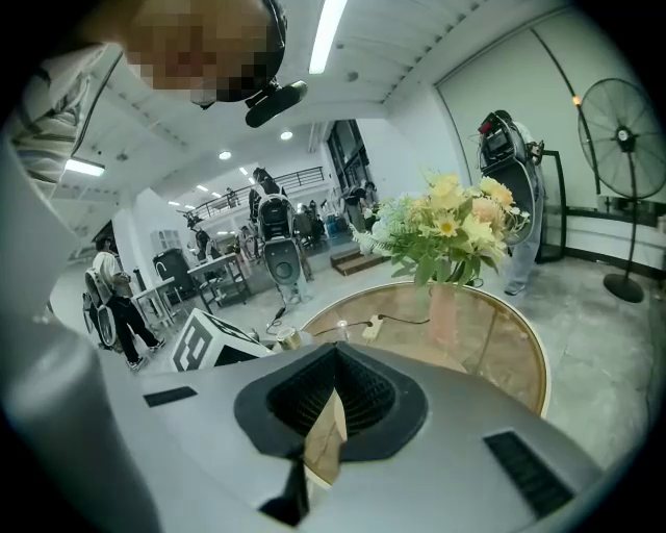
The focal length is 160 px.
- Let me know whether point x=229, y=256 is farther from the camera than 4 m.
- Nope
- Depth of point x=389, y=176 from the viewer? Reply in plain English.
- The depth is 3.13 m.
- depth from camera for point x=398, y=147
Reply in plain English.
- Around 2.52 m.
- camera to point x=433, y=156 distance pls
Reply in plain English.
- Estimated at 1.95 m.
- How much distance separates the camera from point x=428, y=147? Reply in plain English.
- About 1.95 m from the camera.
- Find the distance between point x=340, y=257 and the camera. Reply in plain English.
- 2.38 m, roughly.
- Find the distance between point x=361, y=257 and the camera. Reply in plain English.
- Estimated at 2.36 m.
